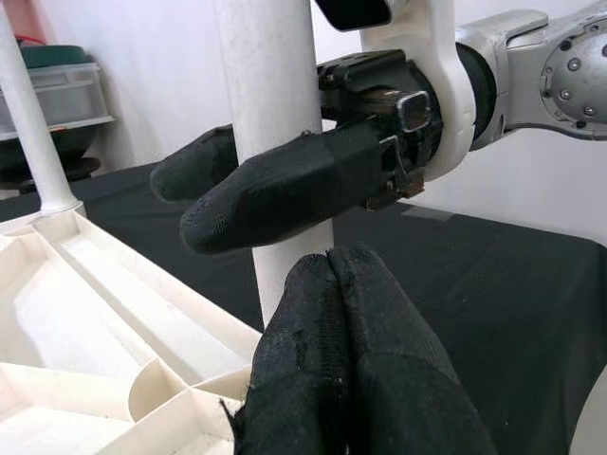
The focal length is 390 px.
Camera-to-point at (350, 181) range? In this image, the depth of the point at (350, 181) is roughly 119 mm.
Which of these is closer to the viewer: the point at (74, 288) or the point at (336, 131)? Checking the point at (74, 288) against the point at (336, 131), the one with less depth is the point at (336, 131).
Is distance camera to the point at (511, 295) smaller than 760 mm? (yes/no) Yes
